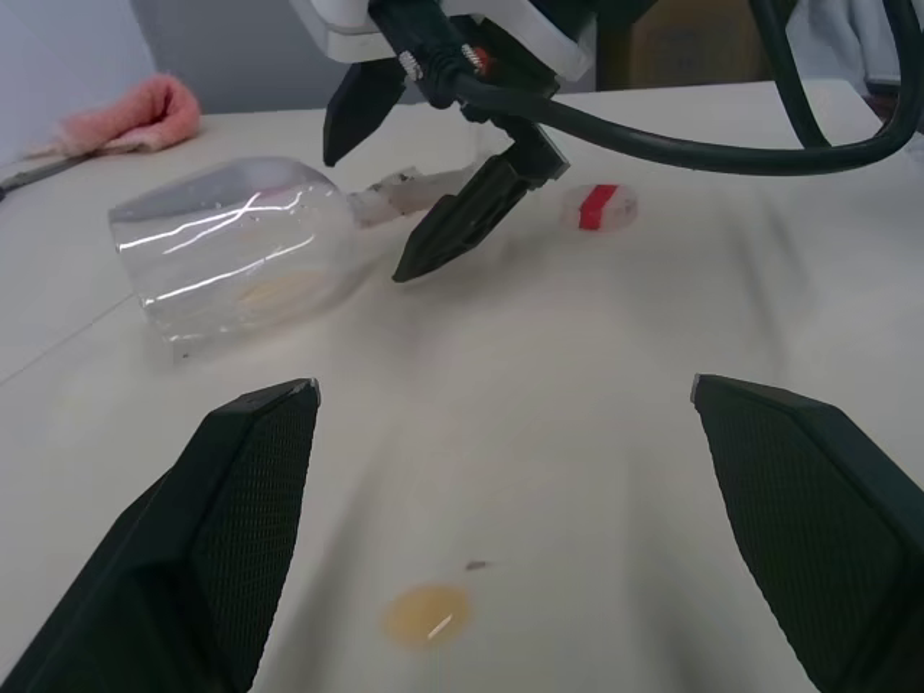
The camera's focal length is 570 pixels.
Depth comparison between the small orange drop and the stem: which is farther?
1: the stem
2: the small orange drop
1
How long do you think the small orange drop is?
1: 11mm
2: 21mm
2
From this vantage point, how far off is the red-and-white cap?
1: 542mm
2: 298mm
2
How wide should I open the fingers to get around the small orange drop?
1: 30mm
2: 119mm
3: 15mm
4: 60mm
3
